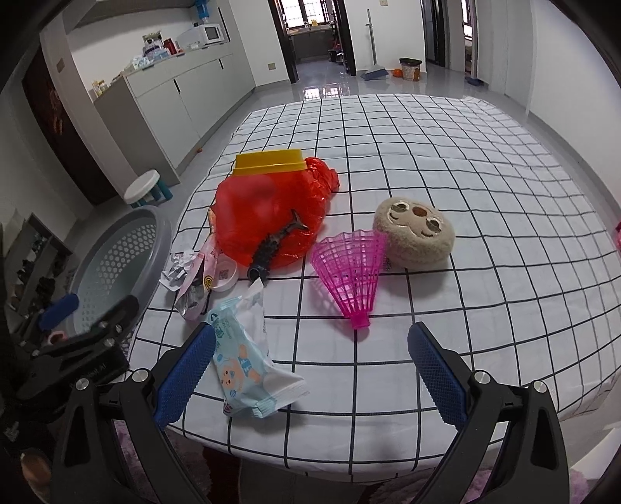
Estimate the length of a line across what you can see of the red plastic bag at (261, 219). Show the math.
Physical span ~ 10.8 cm
Endpoints: (217, 230), (328, 204)
Apparent span = sqrt((328 - 217)**2 + (230 - 204)**2) = 114 px
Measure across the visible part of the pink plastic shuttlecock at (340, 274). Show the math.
Physical span ~ 5.0 cm
Endpoints: (315, 269), (376, 282)
Apparent span = sqrt((376 - 315)**2 + (282 - 269)**2) = 62 px
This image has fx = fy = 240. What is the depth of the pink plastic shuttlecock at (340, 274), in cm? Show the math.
Depth = focal length * physical span / apparent span = 240 * 5.0 / 62 = 19.4 cm
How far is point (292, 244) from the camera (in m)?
0.217
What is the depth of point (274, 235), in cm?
21.6
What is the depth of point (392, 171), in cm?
28.1
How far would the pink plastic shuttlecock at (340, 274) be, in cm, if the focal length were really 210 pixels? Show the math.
Depth = focal length * physical span / apparent span = 210 * 5.0 / 62 = 16.9 cm
